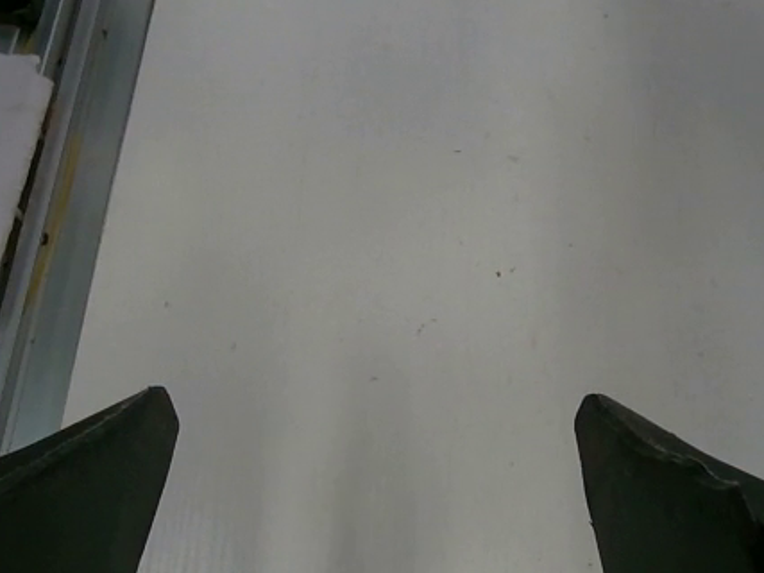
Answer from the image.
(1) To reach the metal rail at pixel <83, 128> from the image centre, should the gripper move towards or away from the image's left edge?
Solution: towards
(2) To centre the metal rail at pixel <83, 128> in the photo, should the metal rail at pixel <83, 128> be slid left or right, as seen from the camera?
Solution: right
